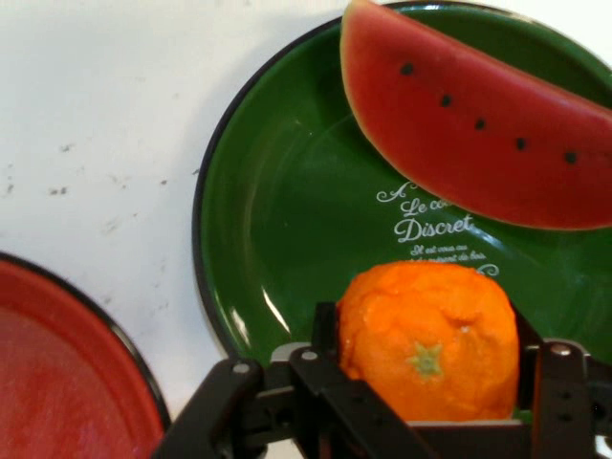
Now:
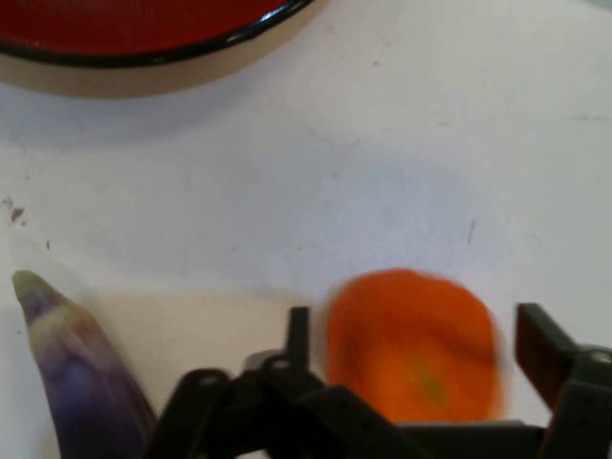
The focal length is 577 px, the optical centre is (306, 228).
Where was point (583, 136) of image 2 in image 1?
out of view
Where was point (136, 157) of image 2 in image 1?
out of view
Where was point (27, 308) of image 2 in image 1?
out of view
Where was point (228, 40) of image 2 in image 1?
out of view
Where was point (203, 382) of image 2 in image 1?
on the gripper
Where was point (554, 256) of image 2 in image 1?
out of view
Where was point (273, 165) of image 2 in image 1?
out of view
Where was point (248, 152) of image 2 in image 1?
out of view
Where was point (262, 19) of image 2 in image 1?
out of view
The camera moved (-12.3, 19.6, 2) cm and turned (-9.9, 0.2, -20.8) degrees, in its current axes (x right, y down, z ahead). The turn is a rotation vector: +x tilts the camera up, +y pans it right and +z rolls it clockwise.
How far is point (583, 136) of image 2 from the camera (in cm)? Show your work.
Match in image 1: out of view, so can't triangulate
Depth ≈ 25.1 cm
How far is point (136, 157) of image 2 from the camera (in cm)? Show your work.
Match in image 1: out of view, so can't triangulate
Depth ≈ 24.2 cm
